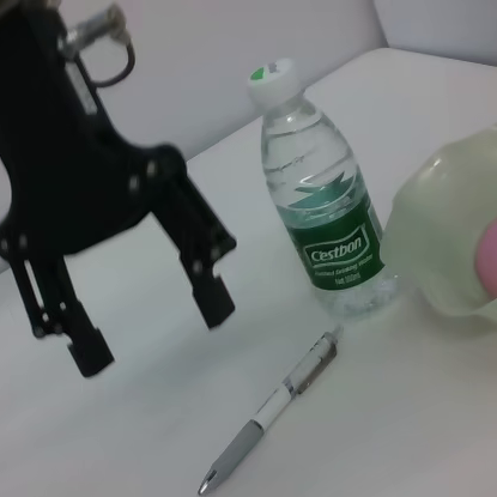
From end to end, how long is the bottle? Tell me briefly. My estimate is 17.8 centimetres.
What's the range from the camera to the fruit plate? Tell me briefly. About 47.0 centimetres.
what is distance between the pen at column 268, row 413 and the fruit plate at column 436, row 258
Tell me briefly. Roughly 14.8 centimetres in a straight line.
